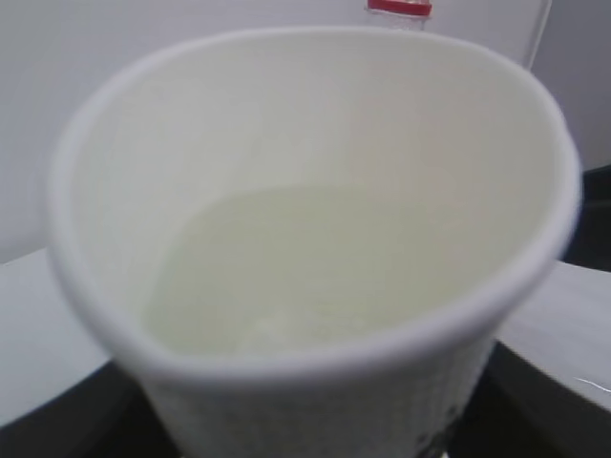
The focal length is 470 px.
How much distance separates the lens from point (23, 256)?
35.3 centimetres

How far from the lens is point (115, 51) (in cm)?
36.9

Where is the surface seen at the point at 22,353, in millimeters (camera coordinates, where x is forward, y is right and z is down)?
(273, -163, 81)

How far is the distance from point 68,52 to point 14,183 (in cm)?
10.4

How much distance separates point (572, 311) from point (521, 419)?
0.343 meters

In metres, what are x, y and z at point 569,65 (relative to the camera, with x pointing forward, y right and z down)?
(0.893, 0.497, -0.279)

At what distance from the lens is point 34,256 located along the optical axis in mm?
353

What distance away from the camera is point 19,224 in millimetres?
363

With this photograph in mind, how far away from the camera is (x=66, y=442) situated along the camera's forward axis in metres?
0.062

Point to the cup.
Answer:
(314, 190)

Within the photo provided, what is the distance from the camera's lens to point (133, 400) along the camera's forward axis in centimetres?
7.1

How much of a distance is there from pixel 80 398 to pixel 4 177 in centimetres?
33.3

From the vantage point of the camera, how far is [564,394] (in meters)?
0.071

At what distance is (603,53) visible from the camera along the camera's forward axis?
2.782 feet
